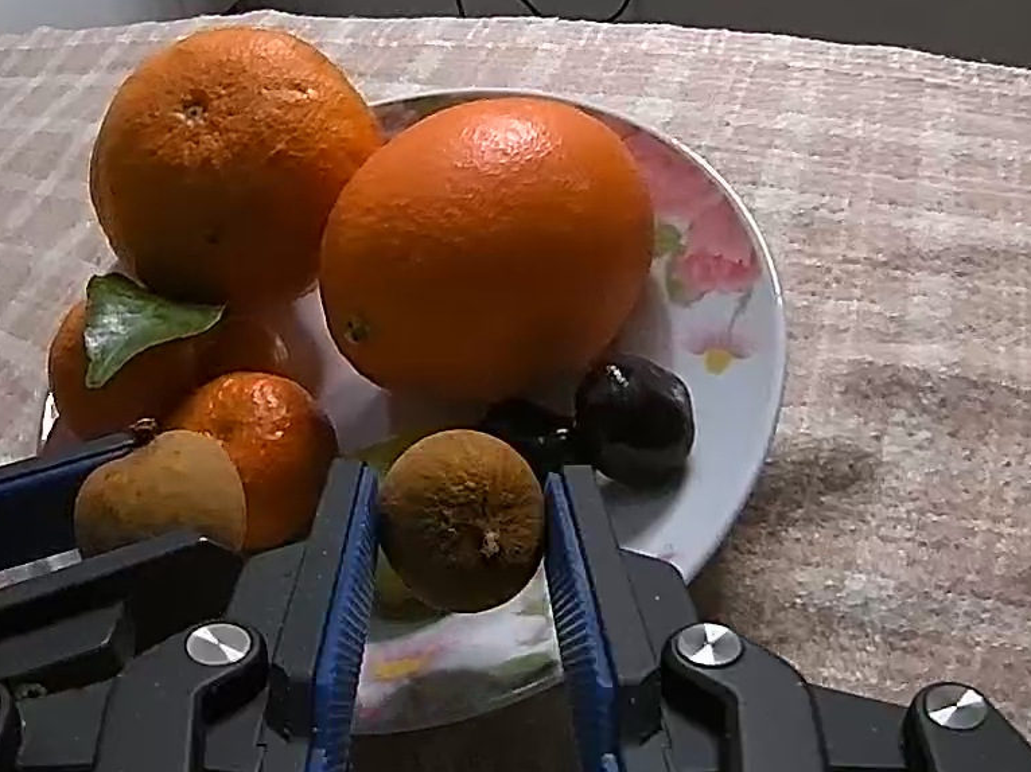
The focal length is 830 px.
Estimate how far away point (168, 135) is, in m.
0.179
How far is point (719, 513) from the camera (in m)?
0.132
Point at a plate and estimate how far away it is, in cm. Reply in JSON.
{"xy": [711, 305], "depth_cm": 17.2}
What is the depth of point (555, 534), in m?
0.108
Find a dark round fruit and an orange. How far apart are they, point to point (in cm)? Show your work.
Dark round fruit: at (629, 408), depth ~ 14.6 cm
Orange: at (486, 250), depth ~ 15.1 cm
Offset across the image ~ 3.8 cm
Depth offset = 15.1 - 14.6 = 0.5 cm
Straight-line distance = sqrt(offset across the image**2 + depth offset**2) = sqrt(3.8**2 + 0.5**2) = 3.8 cm
